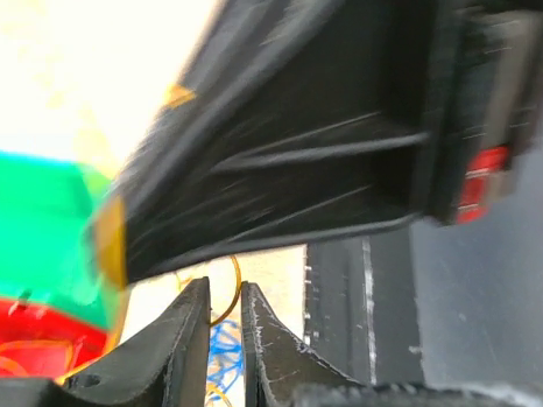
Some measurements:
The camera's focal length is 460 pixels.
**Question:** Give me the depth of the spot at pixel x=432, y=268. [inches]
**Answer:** 18.5

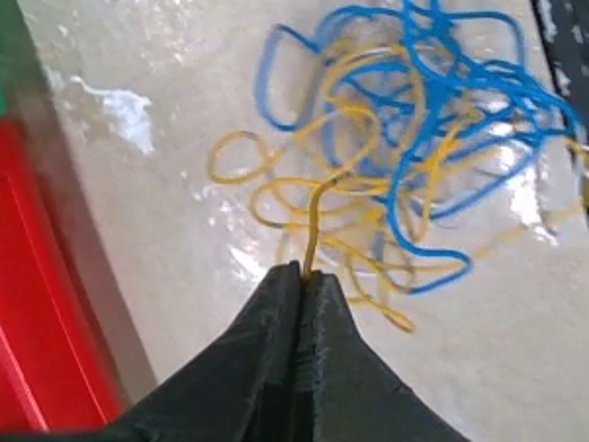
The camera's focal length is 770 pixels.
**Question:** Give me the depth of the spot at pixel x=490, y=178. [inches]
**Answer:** 10.3

